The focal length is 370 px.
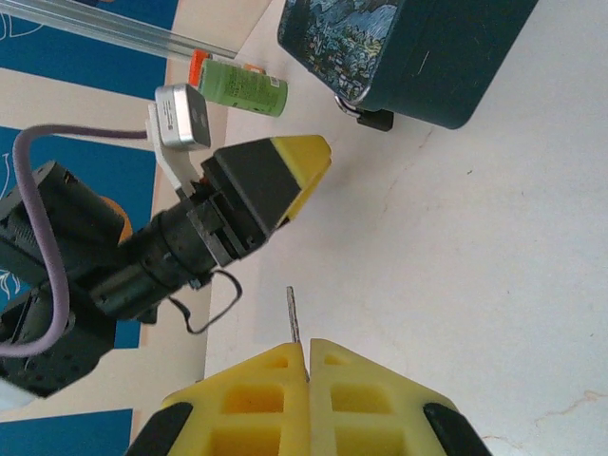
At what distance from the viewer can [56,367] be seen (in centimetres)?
27.1

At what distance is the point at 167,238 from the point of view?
26.1 cm

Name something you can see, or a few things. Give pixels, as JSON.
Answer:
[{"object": "key", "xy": [293, 316]}]

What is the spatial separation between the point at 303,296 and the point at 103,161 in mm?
576

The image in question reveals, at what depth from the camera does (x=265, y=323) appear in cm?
48.4

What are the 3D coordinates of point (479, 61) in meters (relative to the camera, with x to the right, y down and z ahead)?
(0.095, -0.089, 0.197)

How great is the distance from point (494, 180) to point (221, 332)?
22.74 inches

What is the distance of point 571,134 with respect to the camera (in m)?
0.167

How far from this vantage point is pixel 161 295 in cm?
28.1

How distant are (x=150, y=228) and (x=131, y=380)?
63.2 cm

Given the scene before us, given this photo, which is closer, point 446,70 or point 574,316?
point 574,316

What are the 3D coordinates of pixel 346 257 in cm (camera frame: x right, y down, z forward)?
(3.8, 2.6, 32.5)

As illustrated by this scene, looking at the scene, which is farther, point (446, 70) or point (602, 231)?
point (446, 70)

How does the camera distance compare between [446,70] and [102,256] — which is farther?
[102,256]

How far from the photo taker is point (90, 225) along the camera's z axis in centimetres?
24.2

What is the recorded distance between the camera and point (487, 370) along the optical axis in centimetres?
19.2

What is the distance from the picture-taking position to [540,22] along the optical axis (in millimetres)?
185

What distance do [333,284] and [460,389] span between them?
0.151 m
